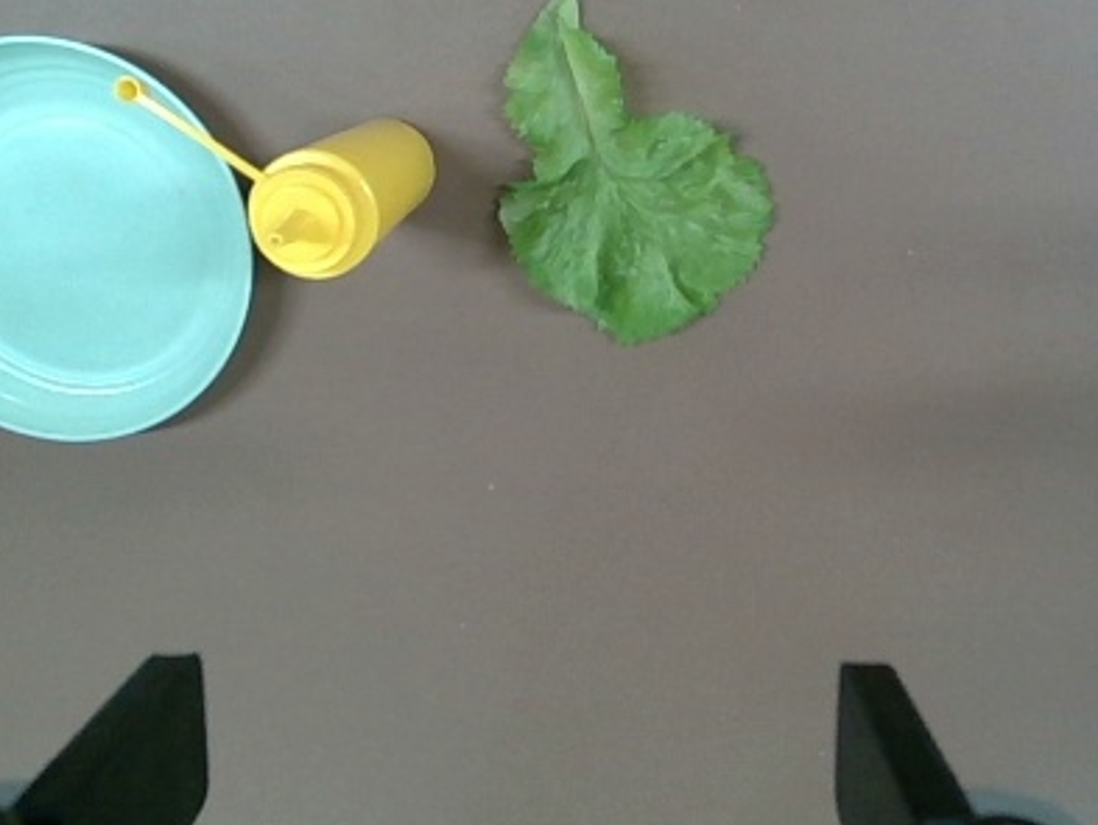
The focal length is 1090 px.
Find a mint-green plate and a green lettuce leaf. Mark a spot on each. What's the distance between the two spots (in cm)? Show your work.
Mint-green plate: pixel (51, 253), depth ~ 53.8 cm
Green lettuce leaf: pixel (641, 219), depth ~ 51.8 cm
Difference in the image plane ~ 29.4 cm
Depth difference = 53.8 - 51.8 = 2.0 cm
Distance = sqrt(difference in the image plane**2 + depth difference**2) = sqrt(29.4**2 + 2.0**2) = 29.5 cm
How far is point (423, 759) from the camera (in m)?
0.604
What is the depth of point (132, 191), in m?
0.529
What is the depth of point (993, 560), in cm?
56.1
